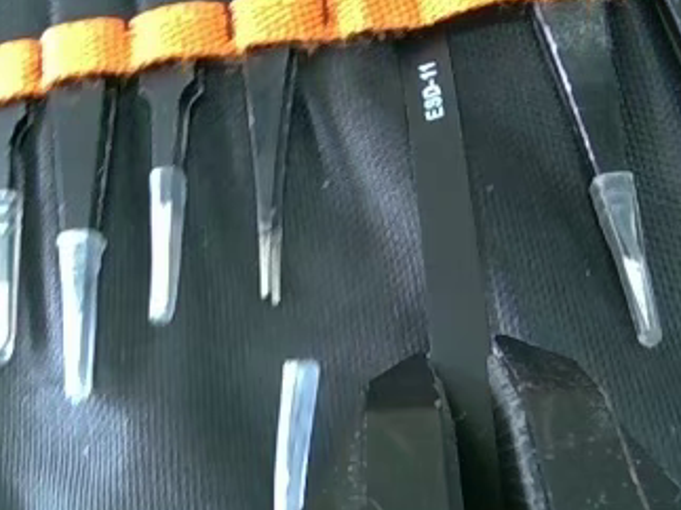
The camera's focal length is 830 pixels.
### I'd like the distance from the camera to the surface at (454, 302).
10.8 cm

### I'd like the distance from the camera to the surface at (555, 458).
6.7 cm

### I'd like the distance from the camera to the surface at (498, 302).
11.1 cm

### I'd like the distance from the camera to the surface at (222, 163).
12.6 cm

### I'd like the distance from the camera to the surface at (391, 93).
12.6 cm

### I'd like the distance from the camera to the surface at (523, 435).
7.2 cm

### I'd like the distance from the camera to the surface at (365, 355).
11.3 cm

